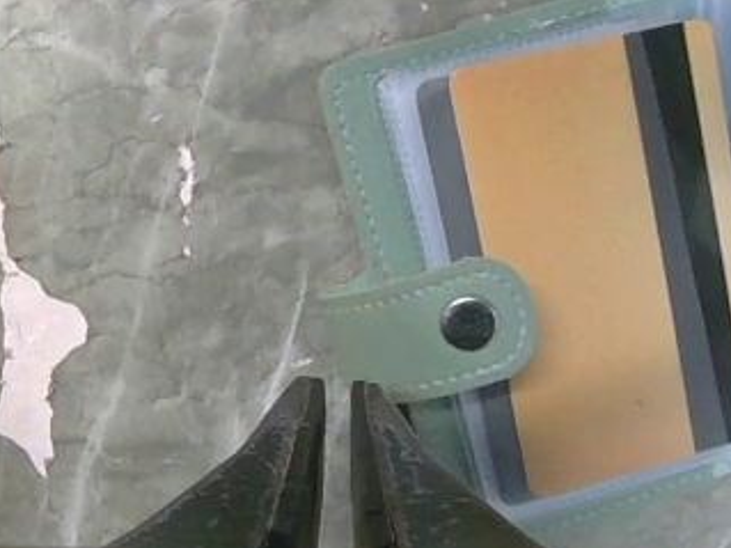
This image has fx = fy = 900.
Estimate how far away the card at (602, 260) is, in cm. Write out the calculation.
Real span: about 8.6 cm
Edge pixels: (561, 50), (644, 468)
Span in the image = sqrt((644 - 561)^2 + (468 - 50)^2) = 426 px
Distance from the camera = focal length * real span / span in the image = 900 * 8.6 / 426 = 18.2 cm
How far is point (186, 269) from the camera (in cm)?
17.3
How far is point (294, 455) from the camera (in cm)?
10.8
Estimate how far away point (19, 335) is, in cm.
17.0
